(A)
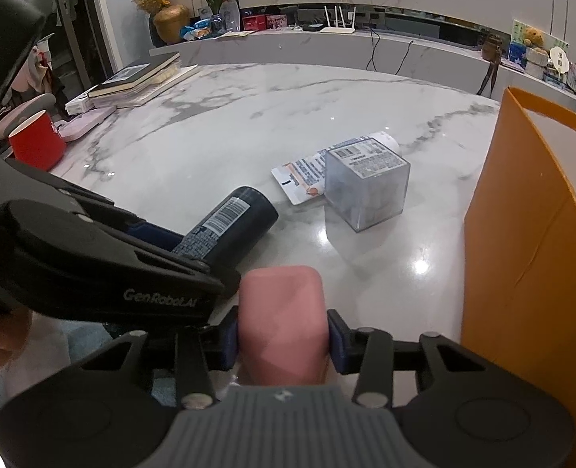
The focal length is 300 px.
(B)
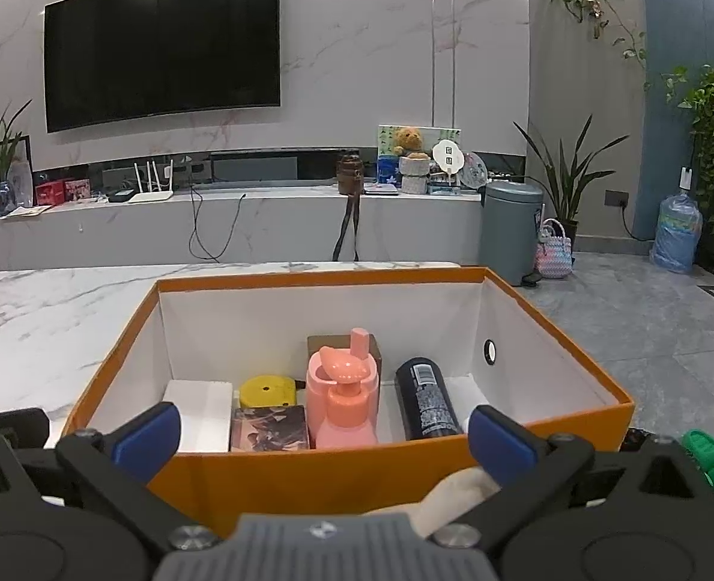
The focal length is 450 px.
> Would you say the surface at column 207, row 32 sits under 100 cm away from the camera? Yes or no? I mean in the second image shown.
No.
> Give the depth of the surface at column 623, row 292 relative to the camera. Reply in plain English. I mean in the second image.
179.3 cm.
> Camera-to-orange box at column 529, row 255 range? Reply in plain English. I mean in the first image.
8.9 cm or so.
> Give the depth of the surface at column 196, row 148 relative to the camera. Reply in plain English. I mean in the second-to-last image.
It's 33.6 cm away.
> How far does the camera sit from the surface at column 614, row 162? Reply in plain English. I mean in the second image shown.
Roughly 213.6 cm.
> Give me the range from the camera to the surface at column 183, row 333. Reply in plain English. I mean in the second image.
Estimated at 37.3 cm.
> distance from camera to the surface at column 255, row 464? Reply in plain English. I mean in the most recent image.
It's 17.3 cm away.
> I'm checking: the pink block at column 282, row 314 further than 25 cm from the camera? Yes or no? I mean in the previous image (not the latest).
No.
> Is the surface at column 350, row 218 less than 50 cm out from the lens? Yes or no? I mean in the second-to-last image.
Yes.
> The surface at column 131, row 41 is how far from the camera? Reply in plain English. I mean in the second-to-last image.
Depth: 203.8 cm.
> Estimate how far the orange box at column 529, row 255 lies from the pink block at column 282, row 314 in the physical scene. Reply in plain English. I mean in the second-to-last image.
Close to 10.5 cm.
